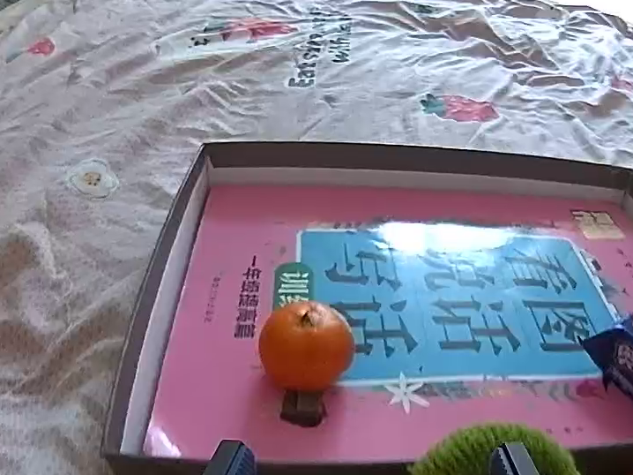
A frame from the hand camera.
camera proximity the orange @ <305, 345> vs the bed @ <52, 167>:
The orange
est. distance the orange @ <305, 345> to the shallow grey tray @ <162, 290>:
7.9 centimetres
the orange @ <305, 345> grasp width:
3.8 centimetres
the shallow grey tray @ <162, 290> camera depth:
23.6 centimetres
